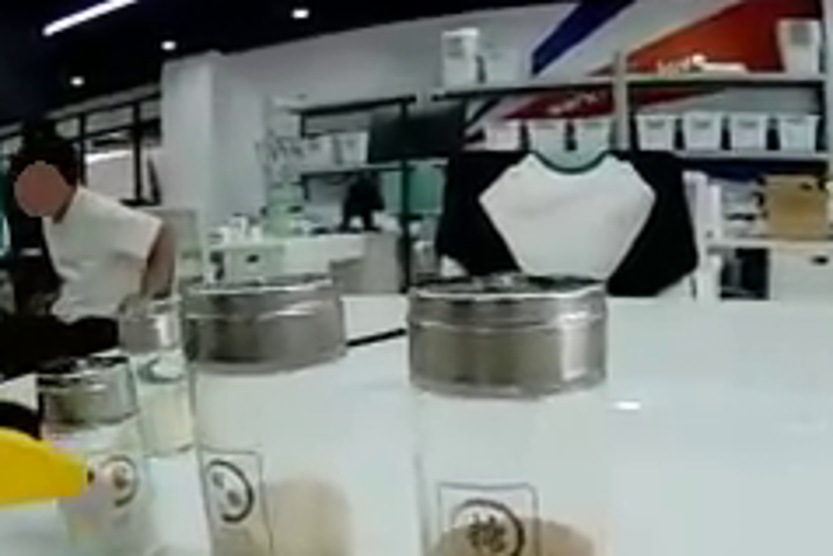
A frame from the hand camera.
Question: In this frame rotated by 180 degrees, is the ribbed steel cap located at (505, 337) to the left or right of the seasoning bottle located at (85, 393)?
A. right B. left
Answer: B. left

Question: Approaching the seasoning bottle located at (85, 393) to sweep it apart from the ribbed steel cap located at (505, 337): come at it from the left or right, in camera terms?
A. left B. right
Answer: B. right

